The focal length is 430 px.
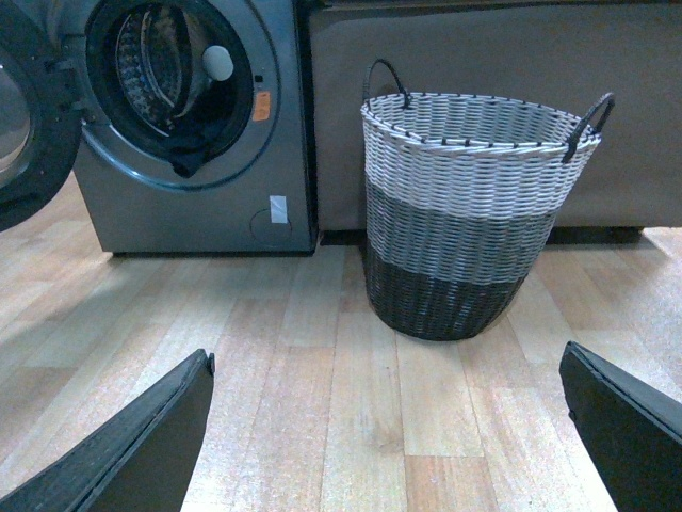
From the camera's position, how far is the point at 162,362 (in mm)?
863

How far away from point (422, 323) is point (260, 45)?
2.143 ft

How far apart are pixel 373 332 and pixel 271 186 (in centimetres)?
42.4

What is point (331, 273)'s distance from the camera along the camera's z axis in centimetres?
111.7

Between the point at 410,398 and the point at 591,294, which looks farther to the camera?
the point at 591,294

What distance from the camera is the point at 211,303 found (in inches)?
40.34

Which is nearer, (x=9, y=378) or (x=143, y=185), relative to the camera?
(x=9, y=378)

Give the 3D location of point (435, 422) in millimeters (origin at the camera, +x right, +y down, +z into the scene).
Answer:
(160, 276, 721)

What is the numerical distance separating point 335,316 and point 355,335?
0.082m

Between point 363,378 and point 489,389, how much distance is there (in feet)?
0.769

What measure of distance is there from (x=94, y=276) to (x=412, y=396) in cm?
89.4

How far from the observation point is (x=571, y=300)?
1.000m

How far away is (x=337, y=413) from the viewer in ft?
2.442

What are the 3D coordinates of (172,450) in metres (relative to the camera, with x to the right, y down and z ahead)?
(-0.033, 0.037, 0.083)

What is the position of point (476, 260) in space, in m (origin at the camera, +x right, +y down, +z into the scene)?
(0.239, -0.001, 0.748)

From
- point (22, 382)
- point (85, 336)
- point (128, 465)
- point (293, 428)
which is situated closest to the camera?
point (128, 465)

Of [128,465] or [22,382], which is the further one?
[22,382]

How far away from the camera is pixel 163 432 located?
0.079m

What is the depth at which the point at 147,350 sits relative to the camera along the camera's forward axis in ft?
2.933

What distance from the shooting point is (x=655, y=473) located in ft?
0.248

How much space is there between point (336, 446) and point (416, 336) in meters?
0.300

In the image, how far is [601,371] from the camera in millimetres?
89

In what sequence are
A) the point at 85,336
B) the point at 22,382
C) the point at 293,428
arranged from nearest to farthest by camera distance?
the point at 293,428, the point at 22,382, the point at 85,336
